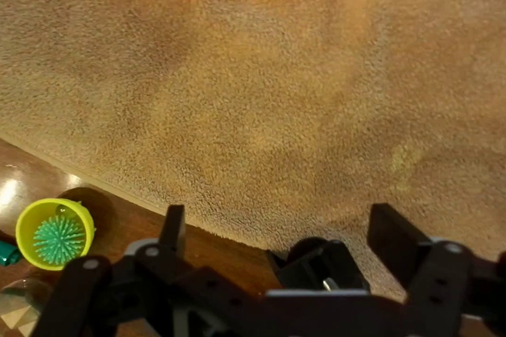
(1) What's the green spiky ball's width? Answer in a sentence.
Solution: The green spiky ball is approximately 38 mm in width.
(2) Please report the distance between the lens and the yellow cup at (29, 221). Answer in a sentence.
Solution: Along the camera's viewing axis, the yellow cup at (29, 221) is 270 mm out.
